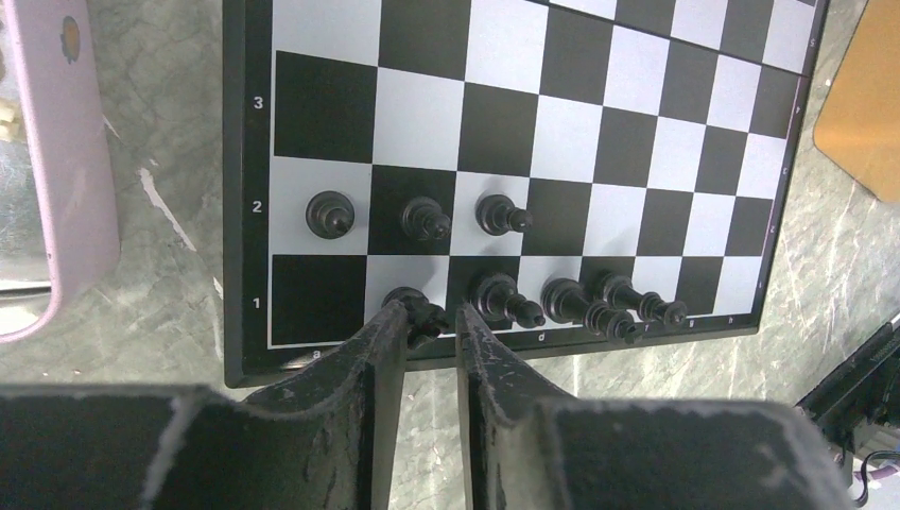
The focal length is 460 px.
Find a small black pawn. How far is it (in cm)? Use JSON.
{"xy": [501, 218], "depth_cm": 17.3}
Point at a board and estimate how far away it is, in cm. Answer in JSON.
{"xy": [604, 108], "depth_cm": 18.9}
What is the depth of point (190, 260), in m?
0.155
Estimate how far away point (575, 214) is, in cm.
19.4
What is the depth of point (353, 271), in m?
0.161
